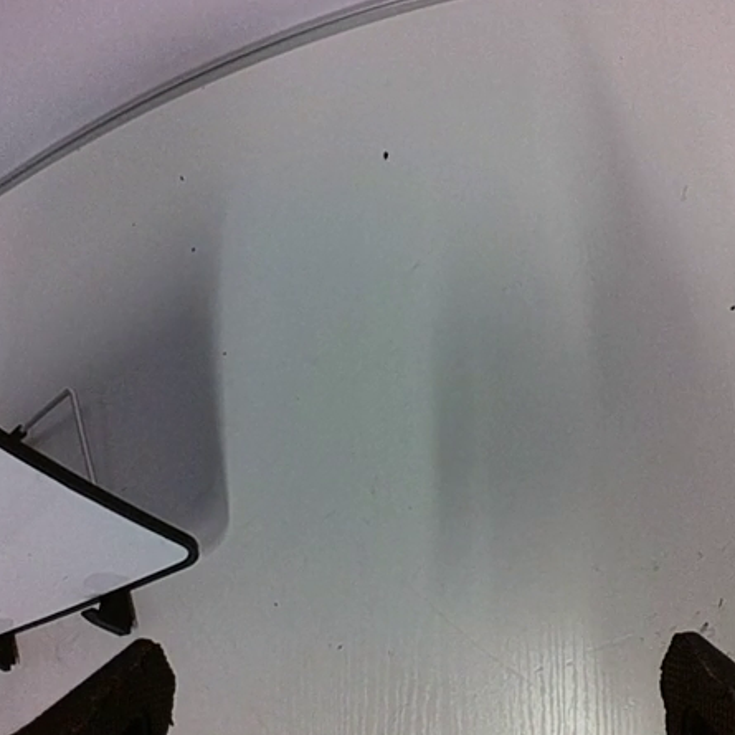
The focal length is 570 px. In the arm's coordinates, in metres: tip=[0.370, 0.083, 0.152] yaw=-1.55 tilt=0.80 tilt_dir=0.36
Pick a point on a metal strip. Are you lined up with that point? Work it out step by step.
Metal strip: pixel (357, 18)
Going straight down, the gripper lands at: (537, 596)
Offset right in the picture ≈ -0.103 m
Offset up in the picture ≈ 0.406 m
Picture right, in the arm's axes = (cos(yaw), sin(yaw)) = (cos(-1.55), sin(-1.55)) = (0.021, -1.000)
Picture up, in the arm's axes = (-sin(yaw), cos(yaw)) = (1.000, 0.021)
Move = offset right × picture right + offset up × picture up = -0.103 × (0.021, -1.000) + 0.406 × (1.000, 0.021) = (0.404, 0.112) m
New position = tip + move = (0.370, 0.083) + (0.404, 0.112) = (0.774, 0.195) m
Distance to move = √(0.404² + 0.112²) = 0.419 m
Lined up (within 0.02 m)? 0.419 ≥ 0.02, so no
